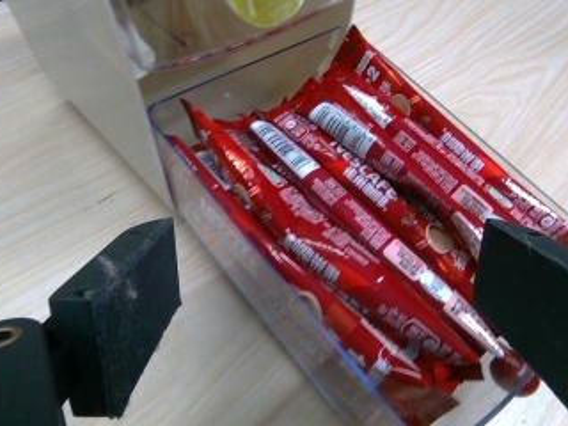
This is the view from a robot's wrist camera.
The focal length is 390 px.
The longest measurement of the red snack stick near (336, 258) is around 11.3 centimetres.
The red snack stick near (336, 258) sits 13.3 centimetres from the camera.
